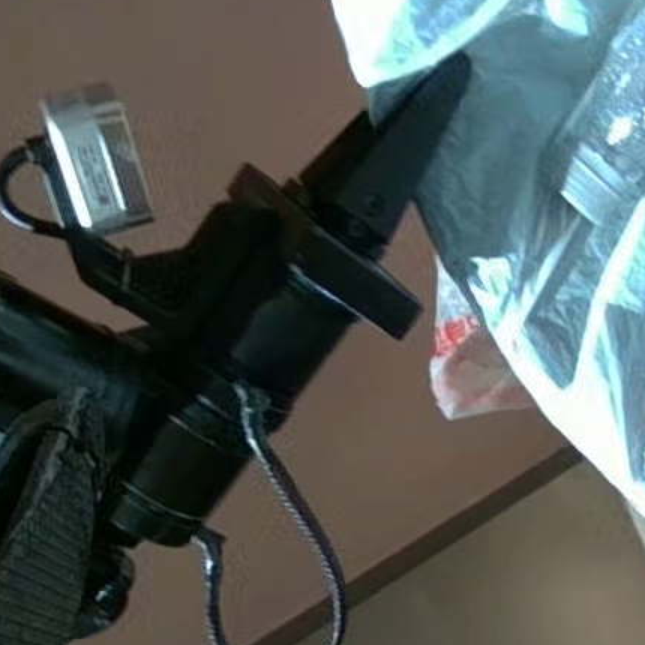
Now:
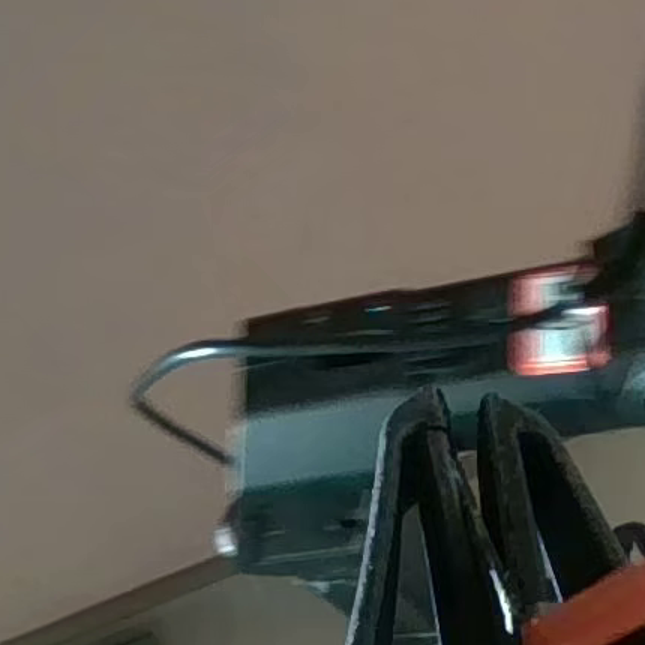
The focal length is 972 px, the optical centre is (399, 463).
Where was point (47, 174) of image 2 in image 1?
out of view
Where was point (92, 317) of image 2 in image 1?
out of view
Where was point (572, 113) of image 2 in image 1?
hidden
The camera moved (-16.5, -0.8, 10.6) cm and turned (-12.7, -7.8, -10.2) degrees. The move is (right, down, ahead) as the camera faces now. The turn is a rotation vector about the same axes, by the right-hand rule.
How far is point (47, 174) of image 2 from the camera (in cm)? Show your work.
In image 1: out of view, so can't triangulate
Depth by eye ≈ 70.2 cm
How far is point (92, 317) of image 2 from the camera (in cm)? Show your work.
In image 1: out of view, so can't triangulate
Depth by eye ≈ 74.2 cm
